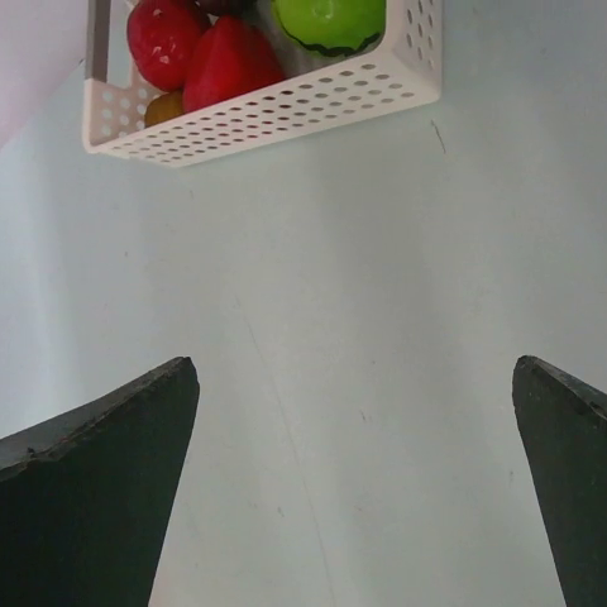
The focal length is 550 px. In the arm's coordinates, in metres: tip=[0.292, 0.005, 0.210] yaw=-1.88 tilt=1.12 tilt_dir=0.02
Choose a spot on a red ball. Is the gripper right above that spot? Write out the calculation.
Red ball: pixel (156, 41)
Spot straight below the gripper: (548, 373)
Offset right in the image ≈ -0.264 m
Offset up in the image ≈ 0.259 m
Image right, in the arm's axes = (cos(yaw), sin(yaw)) = (cos(-1.88), sin(-1.88)) = (-0.304, -0.953)
Image up, in the arm's axes = (-sin(yaw), cos(yaw)) = (0.953, -0.304)
Move = offset right · image right + offset up · image up = -0.264 · (-0.304, -0.953) + 0.259 · (0.953, -0.304) = (0.327, 0.173) m
Target = tip + move = (0.292, 0.005) + (0.327, 0.173) = (0.619, 0.178) m
Length of the move = √(0.327² + 0.173²) = 0.370 m
Lined up (within 0.02 m)? 0.370 ≥ 0.02, so no
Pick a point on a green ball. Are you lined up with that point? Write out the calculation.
Green ball: pixel (334, 25)
Spot straight below the gripper: (548, 373)
Offset right in the image ≈ -0.103 m
Offset up in the image ≈ 0.217 m
Image right, in the arm's axes = (cos(yaw), sin(yaw)) = (cos(-1.88), sin(-1.88)) = (-0.304, -0.953)
Image up, in the arm's axes = (-sin(yaw), cos(yaw)) = (0.953, -0.304)
Move = offset right · image right + offset up · image up = -0.103 · (-0.304, -0.953) + 0.217 · (0.953, -0.304) = (0.238, 0.032) m
Target = tip + move = (0.292, 0.005) + (0.238, 0.032) = (0.530, 0.037) m
Length of the move = √(0.238² + 0.032²) = 0.240 m
Lined up (within 0.02 m)? 0.240 ≥ 0.02, so no
